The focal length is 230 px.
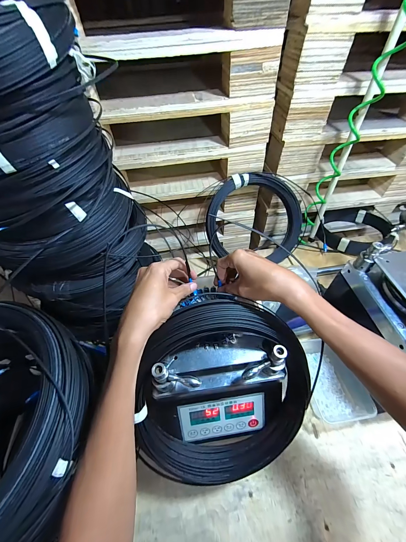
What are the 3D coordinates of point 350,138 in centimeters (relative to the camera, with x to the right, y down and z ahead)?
(39.9, -35.7, 61.5)

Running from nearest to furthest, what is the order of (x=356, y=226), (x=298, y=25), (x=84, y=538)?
(x=84, y=538) < (x=298, y=25) < (x=356, y=226)

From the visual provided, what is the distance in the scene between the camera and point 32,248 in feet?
1.37

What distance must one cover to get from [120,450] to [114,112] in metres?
0.68

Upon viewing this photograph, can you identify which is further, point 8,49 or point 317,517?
point 317,517

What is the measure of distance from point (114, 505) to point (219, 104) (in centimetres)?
77.4

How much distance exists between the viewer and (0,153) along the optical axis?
32.6 centimetres

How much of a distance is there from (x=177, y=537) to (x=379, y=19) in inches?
44.48

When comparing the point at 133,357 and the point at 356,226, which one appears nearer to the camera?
the point at 133,357

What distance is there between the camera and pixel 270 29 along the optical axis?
1.608 feet

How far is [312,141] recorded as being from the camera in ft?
2.21

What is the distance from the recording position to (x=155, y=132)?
71.5 centimetres

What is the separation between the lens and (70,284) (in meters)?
0.52

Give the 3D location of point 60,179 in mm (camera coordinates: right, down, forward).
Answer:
(-249, -159, 397)

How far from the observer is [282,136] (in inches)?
26.22

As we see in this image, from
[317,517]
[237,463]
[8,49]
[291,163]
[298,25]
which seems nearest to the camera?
[8,49]

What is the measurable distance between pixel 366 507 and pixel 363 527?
3.0cm

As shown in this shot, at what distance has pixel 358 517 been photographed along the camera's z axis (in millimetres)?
427

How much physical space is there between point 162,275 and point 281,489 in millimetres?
492

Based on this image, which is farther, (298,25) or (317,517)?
(298,25)

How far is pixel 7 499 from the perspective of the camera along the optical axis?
8.40 inches

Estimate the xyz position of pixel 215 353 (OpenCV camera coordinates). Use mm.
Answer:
(20, 129, 355)

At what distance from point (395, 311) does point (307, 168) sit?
0.51m
